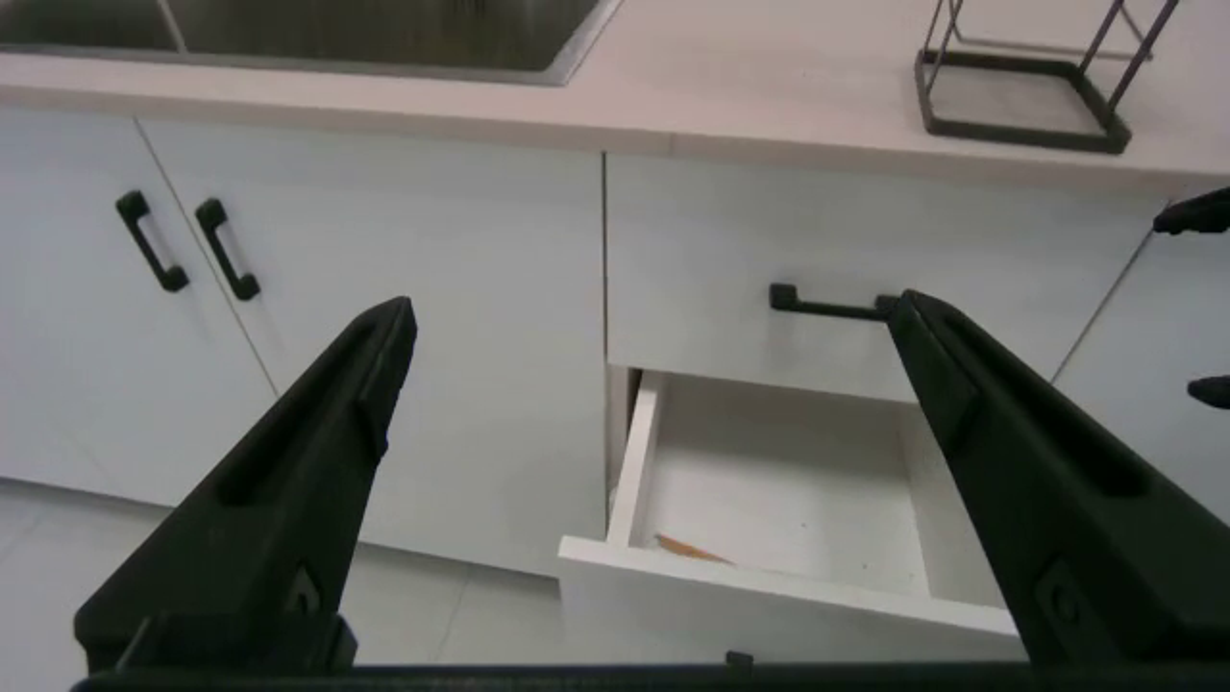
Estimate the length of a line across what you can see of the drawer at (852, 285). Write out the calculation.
Real size ≈ 36.3 cm
Endpoints: (607, 265), (1097, 305)
Apparent size = sqrt((1097 - 607)^2 + (305 - 265)^2) = 492 px
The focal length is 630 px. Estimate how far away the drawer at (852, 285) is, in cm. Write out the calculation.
Depth = focal length * real size / apparent size = 630 * 36.3 / 492 = 46.5 cm
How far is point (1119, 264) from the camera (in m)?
0.43
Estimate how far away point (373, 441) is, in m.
0.11
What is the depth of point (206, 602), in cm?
6.5
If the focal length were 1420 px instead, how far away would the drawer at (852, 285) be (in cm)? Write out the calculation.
Depth = focal length * real size / apparent size = 1420 * 36.3 / 492 = 104.8 cm
